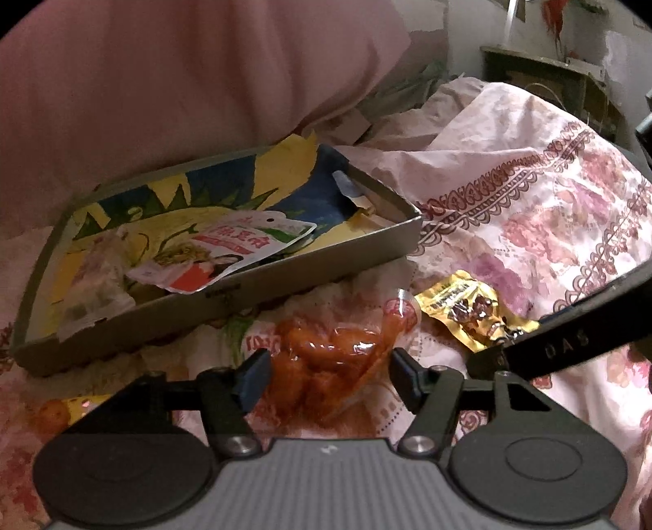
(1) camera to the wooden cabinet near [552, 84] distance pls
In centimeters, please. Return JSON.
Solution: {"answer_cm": 61.3}
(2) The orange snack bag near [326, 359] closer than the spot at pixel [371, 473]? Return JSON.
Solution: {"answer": false}
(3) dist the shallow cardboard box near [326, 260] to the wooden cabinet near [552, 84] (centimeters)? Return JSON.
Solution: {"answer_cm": 96.9}
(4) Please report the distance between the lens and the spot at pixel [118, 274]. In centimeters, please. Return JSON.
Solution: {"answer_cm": 18.1}
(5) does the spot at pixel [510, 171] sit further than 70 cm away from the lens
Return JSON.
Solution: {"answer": false}
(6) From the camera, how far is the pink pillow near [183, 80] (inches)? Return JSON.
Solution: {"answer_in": 15.3}
